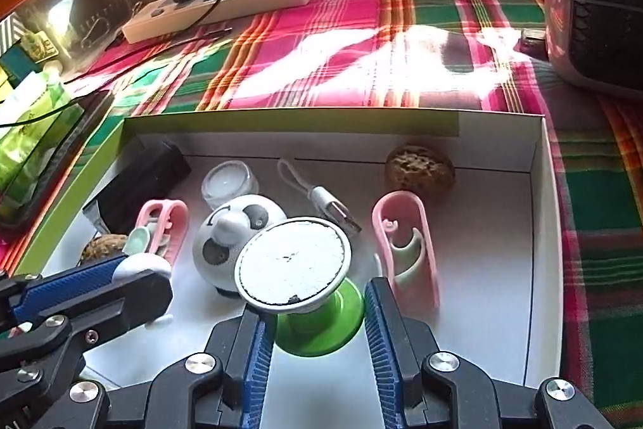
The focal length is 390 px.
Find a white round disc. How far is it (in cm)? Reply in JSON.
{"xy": [292, 267], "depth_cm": 10.6}
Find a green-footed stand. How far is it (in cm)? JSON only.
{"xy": [320, 330], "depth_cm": 11.3}
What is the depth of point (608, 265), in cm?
12.6
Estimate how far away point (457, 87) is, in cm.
21.8
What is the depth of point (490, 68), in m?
0.22
